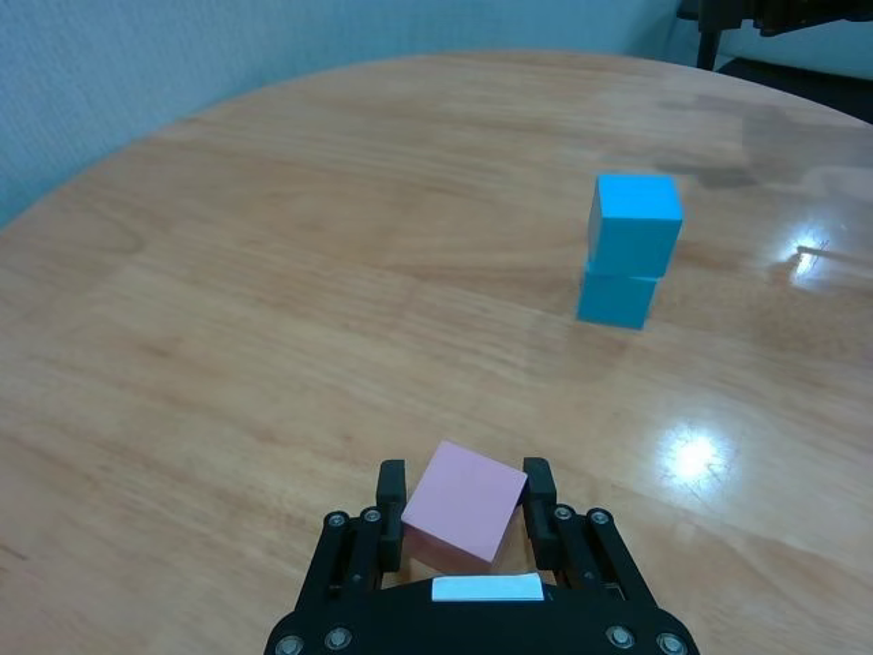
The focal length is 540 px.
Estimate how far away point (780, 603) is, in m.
0.164
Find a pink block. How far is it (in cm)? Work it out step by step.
Position in the image: (461, 504)
Edge pixels: (436, 568), (481, 456)
Size in pixels = √((481 − 436)² + (568 − 456)²) = 121 px
True size ≈ 3.8 cm
Distance = focal length × true size / size in pixels = 540 × 3.8 / 121 = 17.0 cm
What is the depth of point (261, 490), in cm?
20.2
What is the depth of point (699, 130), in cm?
35.6
